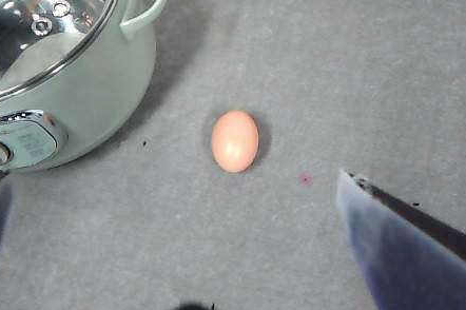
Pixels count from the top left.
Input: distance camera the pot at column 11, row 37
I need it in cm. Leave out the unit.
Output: 52.6
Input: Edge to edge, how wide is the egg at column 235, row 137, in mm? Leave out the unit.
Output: 42
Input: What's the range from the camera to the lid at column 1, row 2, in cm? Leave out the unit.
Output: 49.8
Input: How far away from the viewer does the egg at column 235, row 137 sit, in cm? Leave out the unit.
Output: 41.9
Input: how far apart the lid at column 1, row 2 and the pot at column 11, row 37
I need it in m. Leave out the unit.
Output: 0.044
